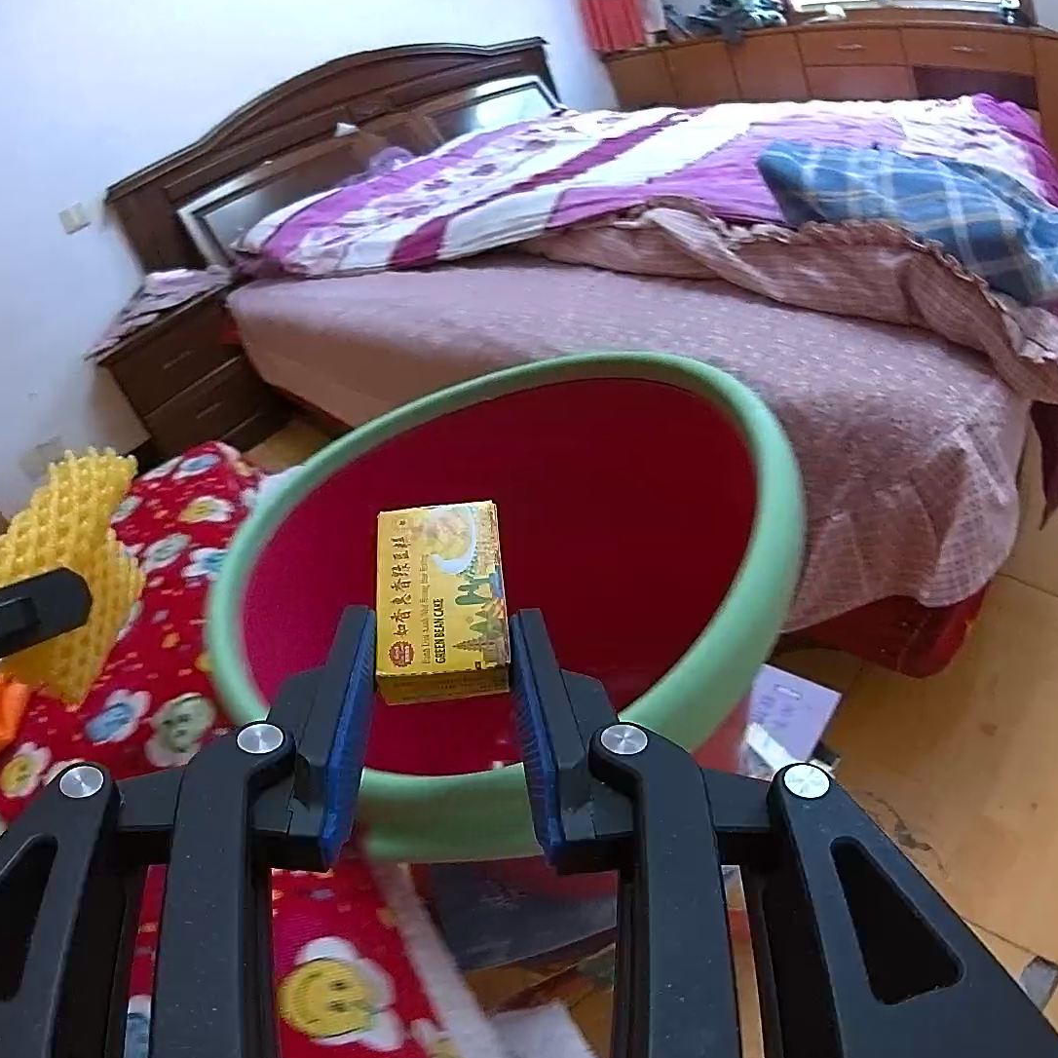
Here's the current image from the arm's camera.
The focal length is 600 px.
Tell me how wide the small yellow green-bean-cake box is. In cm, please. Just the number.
2.6
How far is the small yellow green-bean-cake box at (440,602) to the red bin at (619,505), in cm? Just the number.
22.7
